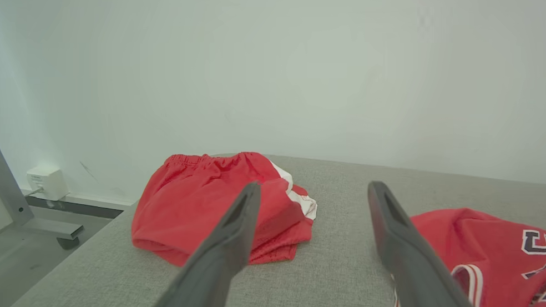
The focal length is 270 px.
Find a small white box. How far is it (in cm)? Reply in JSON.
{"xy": [45, 177], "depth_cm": 73.7}
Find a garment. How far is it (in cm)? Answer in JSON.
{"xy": [196, 184], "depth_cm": 33.4}
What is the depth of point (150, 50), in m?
0.589
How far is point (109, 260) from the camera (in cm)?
27.1
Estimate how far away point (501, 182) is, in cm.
44.0
